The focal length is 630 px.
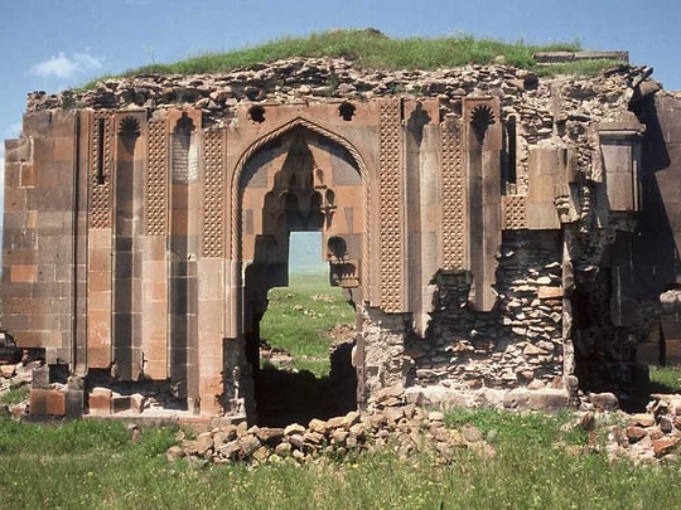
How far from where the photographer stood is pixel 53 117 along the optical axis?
9016mm

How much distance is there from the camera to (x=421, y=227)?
8490 mm

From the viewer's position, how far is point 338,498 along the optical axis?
5231mm

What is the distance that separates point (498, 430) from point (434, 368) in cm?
122

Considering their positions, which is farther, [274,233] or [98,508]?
[274,233]

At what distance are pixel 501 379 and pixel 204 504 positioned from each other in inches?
180

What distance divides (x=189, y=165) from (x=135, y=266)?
5.31 ft

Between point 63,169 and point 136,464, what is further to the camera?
point 63,169

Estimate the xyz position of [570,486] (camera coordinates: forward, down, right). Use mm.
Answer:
(5149, 1904, 1889)

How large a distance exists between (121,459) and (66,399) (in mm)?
1905

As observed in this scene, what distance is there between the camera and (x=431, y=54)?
922cm

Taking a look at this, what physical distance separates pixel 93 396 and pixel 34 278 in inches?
74.3

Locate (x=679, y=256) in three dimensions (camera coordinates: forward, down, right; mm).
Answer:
(10130, 20, 5469)

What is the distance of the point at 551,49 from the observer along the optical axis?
9657mm

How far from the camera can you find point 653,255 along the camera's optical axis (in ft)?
33.5

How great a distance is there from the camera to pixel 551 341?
837cm

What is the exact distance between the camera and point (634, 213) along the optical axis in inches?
359

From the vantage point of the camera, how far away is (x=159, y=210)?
8.83m

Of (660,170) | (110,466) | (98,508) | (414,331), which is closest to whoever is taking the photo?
(98,508)

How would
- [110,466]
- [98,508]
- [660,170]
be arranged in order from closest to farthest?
[98,508] → [110,466] → [660,170]

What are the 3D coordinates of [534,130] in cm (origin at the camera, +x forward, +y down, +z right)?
(851, -169, 263)

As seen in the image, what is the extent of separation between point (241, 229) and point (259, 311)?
5.92 ft

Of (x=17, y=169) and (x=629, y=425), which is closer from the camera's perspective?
(x=629, y=425)
